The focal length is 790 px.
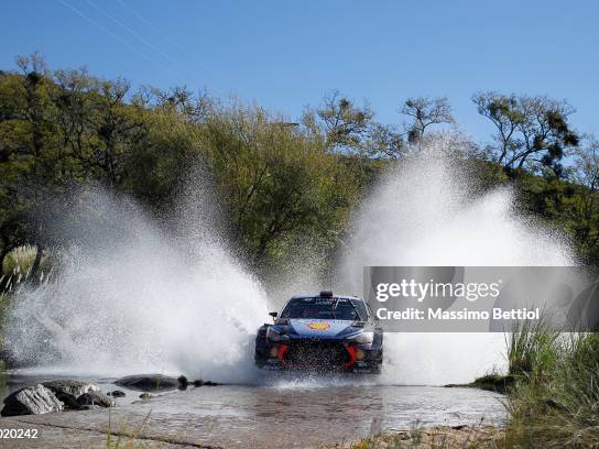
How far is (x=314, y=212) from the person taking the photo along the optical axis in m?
39.1

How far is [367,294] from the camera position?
33.9 m

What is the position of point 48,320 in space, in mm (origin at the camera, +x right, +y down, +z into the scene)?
(-7071, 2720, 22452)

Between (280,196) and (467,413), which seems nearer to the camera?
(467,413)

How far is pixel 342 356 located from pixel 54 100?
132 feet

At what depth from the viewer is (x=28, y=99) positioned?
1910 inches

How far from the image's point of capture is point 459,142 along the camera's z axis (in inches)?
2207

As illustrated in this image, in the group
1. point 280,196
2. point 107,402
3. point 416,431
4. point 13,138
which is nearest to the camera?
point 416,431

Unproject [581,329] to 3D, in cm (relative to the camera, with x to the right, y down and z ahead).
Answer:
(419, 156, 1176)

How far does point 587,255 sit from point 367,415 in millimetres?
45975

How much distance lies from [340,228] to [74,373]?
24.2 meters

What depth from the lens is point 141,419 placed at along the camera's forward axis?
29.4ft

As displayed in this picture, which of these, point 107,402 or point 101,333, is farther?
point 101,333

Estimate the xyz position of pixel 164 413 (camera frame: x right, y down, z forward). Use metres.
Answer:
(-1.64, 2.30, 9.68)

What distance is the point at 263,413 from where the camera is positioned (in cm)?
989

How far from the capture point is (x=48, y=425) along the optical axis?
28.4ft

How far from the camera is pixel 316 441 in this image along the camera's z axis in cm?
782

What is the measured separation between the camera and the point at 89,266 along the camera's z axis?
120 feet

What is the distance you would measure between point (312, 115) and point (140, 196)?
12.5m

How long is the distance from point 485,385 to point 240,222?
87.6 ft

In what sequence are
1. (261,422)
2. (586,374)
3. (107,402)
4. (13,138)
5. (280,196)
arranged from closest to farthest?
(586,374) < (261,422) < (107,402) < (280,196) < (13,138)

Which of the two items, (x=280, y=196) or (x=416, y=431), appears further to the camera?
(x=280, y=196)

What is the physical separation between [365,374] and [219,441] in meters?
6.19
